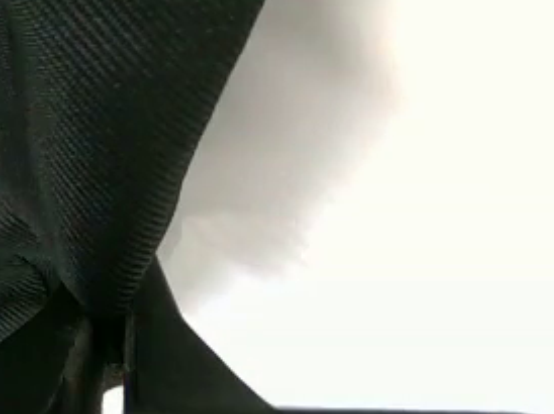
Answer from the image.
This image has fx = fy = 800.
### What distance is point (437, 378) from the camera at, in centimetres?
17.4

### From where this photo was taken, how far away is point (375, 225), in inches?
6.2

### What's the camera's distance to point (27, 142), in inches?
4.8

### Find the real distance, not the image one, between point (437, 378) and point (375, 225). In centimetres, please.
3.9

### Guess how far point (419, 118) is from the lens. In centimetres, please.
14.7

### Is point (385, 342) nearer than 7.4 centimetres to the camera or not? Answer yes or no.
No.

